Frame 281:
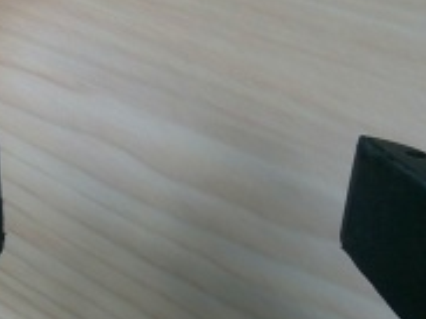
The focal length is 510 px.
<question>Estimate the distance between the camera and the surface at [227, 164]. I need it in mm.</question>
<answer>176</answer>
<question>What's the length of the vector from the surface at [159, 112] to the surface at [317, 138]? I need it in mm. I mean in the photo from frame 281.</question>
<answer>55</answer>
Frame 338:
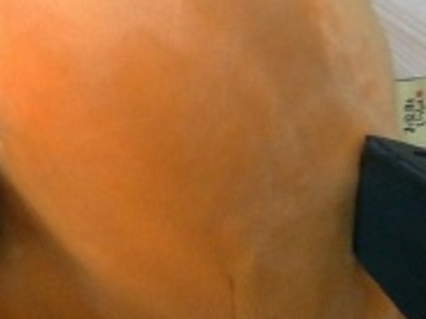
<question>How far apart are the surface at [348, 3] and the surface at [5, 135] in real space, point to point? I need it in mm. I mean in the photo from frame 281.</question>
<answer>140</answer>
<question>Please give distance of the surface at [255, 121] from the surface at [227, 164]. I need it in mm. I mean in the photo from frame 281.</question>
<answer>19</answer>
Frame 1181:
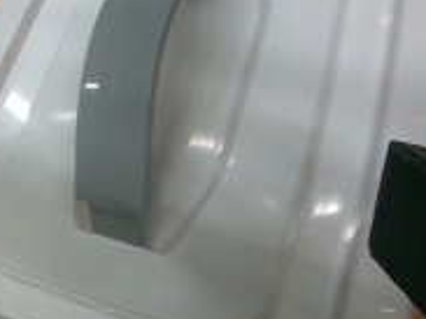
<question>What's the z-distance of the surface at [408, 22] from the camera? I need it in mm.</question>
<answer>189</answer>
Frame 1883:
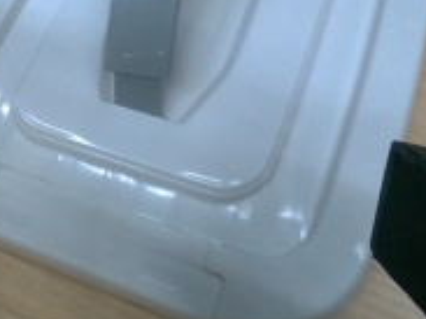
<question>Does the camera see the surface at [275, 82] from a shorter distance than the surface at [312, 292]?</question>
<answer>no</answer>
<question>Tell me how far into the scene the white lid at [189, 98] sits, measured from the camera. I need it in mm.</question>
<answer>185</answer>
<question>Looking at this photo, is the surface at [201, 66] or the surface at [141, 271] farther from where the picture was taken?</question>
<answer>surface at [201, 66]</answer>
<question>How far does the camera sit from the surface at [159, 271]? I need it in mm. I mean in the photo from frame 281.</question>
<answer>161</answer>
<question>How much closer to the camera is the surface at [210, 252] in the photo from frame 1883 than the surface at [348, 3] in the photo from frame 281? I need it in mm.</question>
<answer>41</answer>
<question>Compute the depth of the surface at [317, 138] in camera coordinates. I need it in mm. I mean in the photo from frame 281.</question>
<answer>183</answer>
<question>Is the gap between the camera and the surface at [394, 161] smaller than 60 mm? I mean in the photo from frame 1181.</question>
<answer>no</answer>
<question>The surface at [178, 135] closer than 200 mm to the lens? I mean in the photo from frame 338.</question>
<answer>yes</answer>
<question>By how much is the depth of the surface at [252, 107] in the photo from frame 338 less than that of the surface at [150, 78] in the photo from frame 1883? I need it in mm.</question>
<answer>85</answer>
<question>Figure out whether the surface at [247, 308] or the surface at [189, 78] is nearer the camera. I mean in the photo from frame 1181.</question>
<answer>surface at [247, 308]</answer>
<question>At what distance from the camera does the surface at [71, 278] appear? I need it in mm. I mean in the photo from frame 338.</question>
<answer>86</answer>
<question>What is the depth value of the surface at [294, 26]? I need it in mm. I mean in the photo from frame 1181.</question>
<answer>200</answer>
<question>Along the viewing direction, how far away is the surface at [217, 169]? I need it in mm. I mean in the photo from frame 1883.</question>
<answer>175</answer>
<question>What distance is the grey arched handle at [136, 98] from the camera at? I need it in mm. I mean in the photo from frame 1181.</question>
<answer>143</answer>
